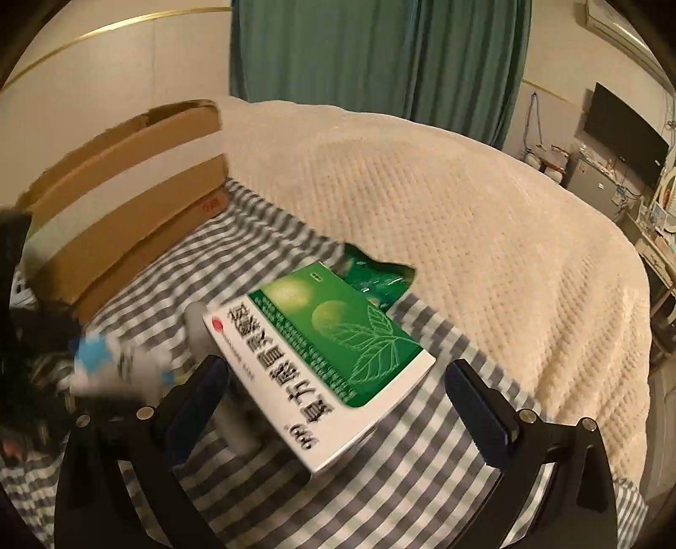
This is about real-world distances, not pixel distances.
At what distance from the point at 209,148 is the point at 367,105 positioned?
1.760 metres

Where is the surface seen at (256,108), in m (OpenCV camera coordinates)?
(-0.211, -0.451, 0.539)

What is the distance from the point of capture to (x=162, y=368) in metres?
0.166

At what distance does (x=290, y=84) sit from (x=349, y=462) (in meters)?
1.468

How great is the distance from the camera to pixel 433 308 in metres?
0.206

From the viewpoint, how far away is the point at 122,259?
20.1 cm

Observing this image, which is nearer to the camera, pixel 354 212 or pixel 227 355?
pixel 227 355

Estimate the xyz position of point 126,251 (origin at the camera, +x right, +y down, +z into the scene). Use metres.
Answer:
(-0.217, -0.033, 0.201)

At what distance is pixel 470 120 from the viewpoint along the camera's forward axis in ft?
5.156

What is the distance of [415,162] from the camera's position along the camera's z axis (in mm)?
297

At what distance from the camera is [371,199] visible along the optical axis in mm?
278

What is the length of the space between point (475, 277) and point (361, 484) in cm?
19.6

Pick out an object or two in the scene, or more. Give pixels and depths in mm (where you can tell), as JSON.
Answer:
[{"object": "shiny green foil packet", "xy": [376, 277], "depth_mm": 201}, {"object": "brown cardboard carton", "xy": [127, 211], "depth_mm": 185}, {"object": "green-and-white cardboard medicine box", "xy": [321, 359]}]

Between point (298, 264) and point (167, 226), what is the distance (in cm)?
15.9

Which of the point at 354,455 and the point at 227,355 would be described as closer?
the point at 227,355

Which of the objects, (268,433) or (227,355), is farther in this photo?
(268,433)

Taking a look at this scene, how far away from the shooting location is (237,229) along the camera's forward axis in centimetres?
29.8

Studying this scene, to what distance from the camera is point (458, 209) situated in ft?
0.840
